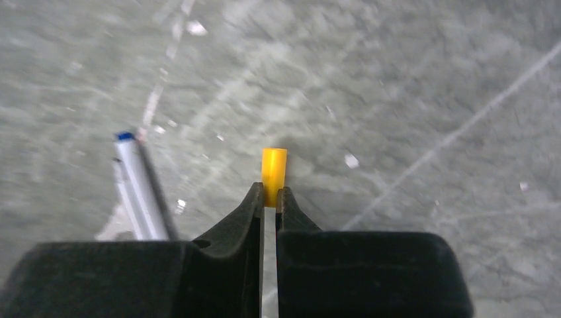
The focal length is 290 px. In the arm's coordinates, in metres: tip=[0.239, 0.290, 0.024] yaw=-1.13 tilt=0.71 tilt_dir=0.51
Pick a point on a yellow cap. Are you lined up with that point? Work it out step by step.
Yellow cap: pixel (273, 167)
Spot straight below the gripper: (278, 184)
Gap right in the picture ≈ -0.002 m
Gap up in the picture ≈ 0.013 m
Picture right, in the arm's axes = (cos(yaw), sin(yaw)) = (cos(-1.13), sin(-1.13)) = (0.427, -0.904)
Picture up, in the arm's axes = (-sin(yaw), cos(yaw)) = (0.904, 0.427)
Move = gap right * picture right + gap up * picture up = -0.002 * (0.427, -0.904) + 0.013 * (0.904, 0.427) = (0.011, 0.007) m
Target = tip + move = (0.239, 0.290) + (0.011, 0.007) = (0.250, 0.297) m
Distance to move = sqrt(0.011^2 + 0.007^2) = 0.013 m
Lined up (within 0.02 m)? 0.013 < 0.02, so yes
